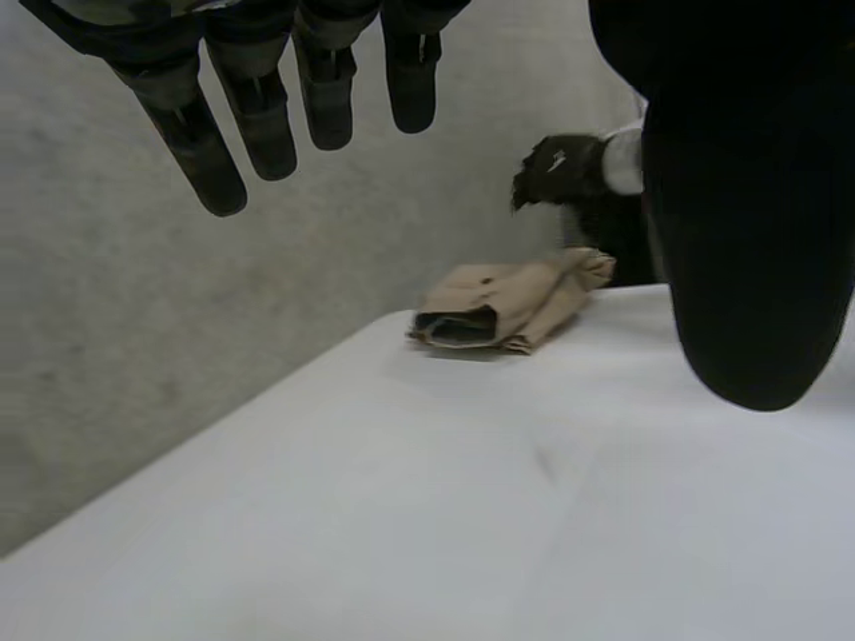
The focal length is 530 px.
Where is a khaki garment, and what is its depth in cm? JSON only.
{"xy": [485, 306], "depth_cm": 62.4}
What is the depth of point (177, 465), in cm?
63.2
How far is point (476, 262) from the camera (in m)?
1.299
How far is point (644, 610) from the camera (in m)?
0.270
